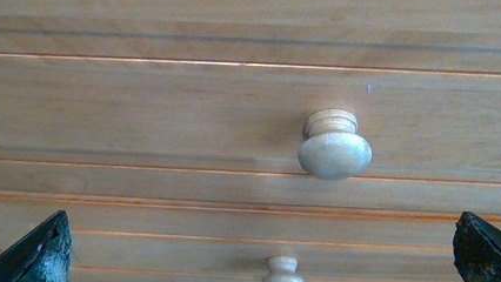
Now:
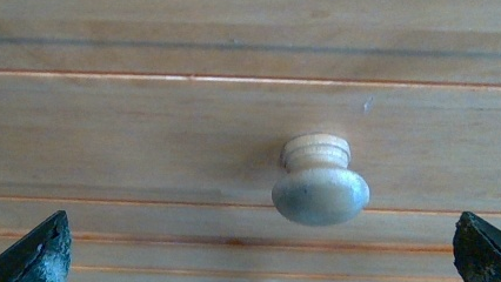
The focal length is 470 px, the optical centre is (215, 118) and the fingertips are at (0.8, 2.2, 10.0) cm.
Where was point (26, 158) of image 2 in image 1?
[107, 128]
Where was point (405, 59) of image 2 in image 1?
[397, 51]
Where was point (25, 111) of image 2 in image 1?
[115, 88]
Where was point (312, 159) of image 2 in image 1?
[329, 127]
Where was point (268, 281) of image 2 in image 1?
[286, 248]
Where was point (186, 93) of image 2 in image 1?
[238, 75]
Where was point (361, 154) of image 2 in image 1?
[366, 126]
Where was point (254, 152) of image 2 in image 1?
[283, 124]
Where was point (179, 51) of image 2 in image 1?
[236, 44]
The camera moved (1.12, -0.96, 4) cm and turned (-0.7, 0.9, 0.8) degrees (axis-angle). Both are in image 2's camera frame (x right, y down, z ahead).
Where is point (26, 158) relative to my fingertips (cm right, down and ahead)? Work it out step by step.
Same point in image 1: (107, 128)
Lens distortion: small
Without the rotation = (107, 128) rotated by (0.7, -0.9, -0.8) degrees = (99, 124)
Parallax in x = 99 - 26 = 73 px
Pixels from centre = 99 - 215 = -116 px
Depth = (focal length * move right - pixels from centre * move ahead) / parallax = (470 * 1.12 - (-116) * 4) / 73 = (526.4 - (-464)) / 73 = 990.4 / 73 = 13.6 cm
Right of the camera = (x - centre x) * depth / focal length = (26 - 215) * 13.6 / 470 = -5.5 cm
Down from the camera = (y - centre y) * depth / focal length = (158 - 118) * 13.6 / 470 = 1.2 cm
Offset = (right, down, depth) - fingertips = (-5.5, 1.2, 13.6) - (0.8, 2.2, 10.0) = (-6.3, -1.0, 3.6) cm
Would closing now pinch that exact spot? no
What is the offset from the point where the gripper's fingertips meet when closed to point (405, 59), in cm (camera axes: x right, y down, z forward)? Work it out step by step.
Same point in image 1: (397, 51)
Lens distortion: small
Without the rotation = (397, 51) rotated by (0.7, -0.9, -0.8) degrees = (388, 43)
Parallax in x = 388 - 405 = -17 px
Pixels from centre = 388 - 215 = 173 px
Depth = (focal length * move right - pixels from centre * move ahead) / parallax = (470 * 1.12 - 173 * 4) / (-17) = (526.4 - 692) / (-17) = -165.6 / (-17) = 9.7 cm
Right of the camera = (x - centre x) * depth / focal length = (405 - 215) * 9.7 / 470 = 3.9 cm
Down from the camera = (y - centre y) * depth / focal length = (59 - 118) * 9.7 / 470 = -1.2 cm
Offset = (right, down, depth) - fingertips = (3.9, -1.2, 9.7) - (0.8, 2.2, 10.0) = (3.1, -3.4, -0.3) cm
Would closing now pinch that exact spot? no
